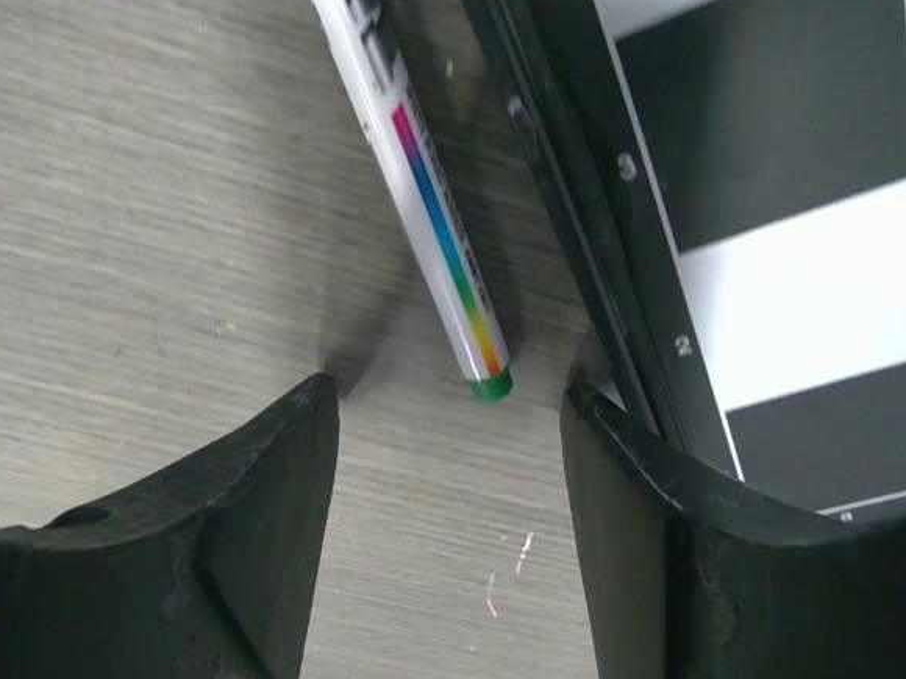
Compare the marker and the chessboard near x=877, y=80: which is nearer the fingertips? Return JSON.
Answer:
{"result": "marker"}
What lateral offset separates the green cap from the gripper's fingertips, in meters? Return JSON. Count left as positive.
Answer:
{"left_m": -0.009}
